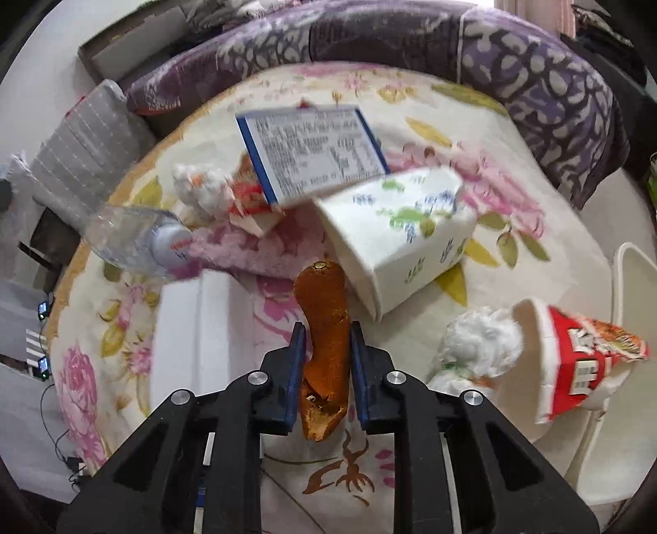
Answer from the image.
Estimate the extra distance from the camera to point x=125, y=320 compared with the orange peel at pixel x=325, y=304. In millimeters, please. No need to be exact. Answer in JSON. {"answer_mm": 67}
In this picture, how far from the camera is the white tissue wad at pixel x=481, y=345 (millimeters)? No need to be exact. Answer in JSON. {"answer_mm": 87}
Depth check: is the white floral paper box at pixel x=403, y=242 in front of the blue-edged printed box at pixel x=312, y=152 from the camera's point of view? Answer in JSON. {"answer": true}
Between point x=521, y=310 and point x=437, y=341, what's closest to the camera? Answer in JSON. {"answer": "point x=521, y=310"}
Could you estimate how far the flat white carton at pixel x=201, y=332 is from the camera (millimeters)? No need to be exact. Answer in JSON. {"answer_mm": 116}
Camera distance of point x=257, y=364 (millimeters)? No need to be exact. Answer in JSON. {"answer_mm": 136}
What is the distance between the camera and point x=148, y=130 (millimeters)? No need to be exact. Answer in JSON. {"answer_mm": 910}
